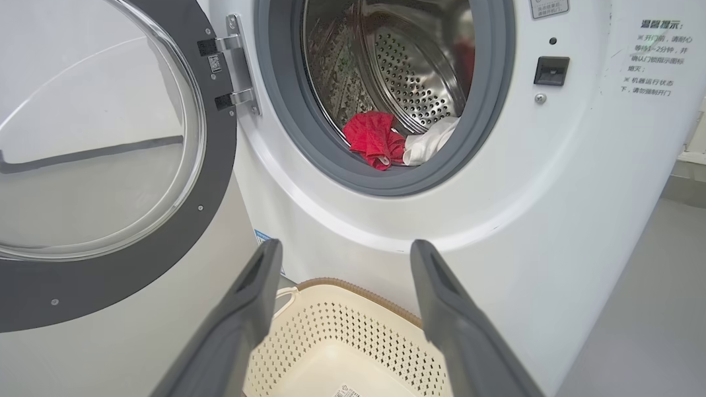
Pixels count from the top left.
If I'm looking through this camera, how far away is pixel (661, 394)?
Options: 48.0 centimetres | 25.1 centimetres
48.0 centimetres
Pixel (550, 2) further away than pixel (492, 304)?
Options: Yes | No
No
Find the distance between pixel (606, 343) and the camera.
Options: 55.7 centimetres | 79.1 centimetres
55.7 centimetres
